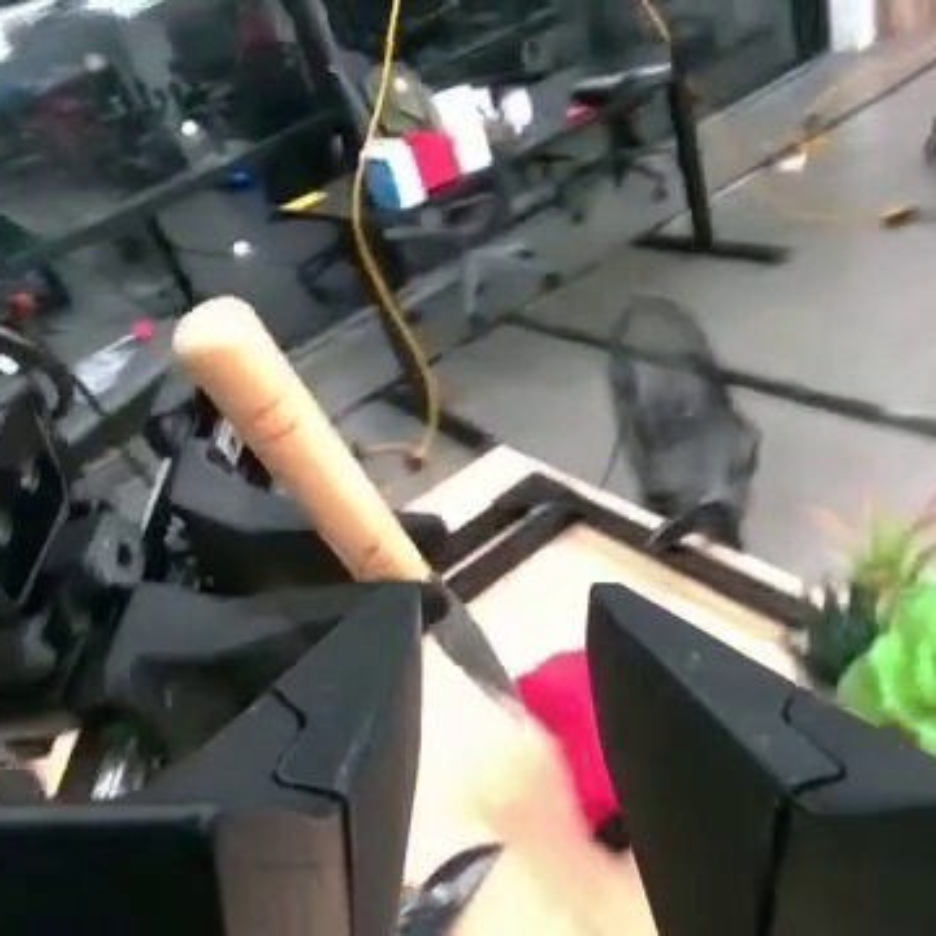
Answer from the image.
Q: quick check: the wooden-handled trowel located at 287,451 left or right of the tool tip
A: Should be left.
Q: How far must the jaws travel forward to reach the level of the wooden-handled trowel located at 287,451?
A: Approximately 8.0 centimeters.
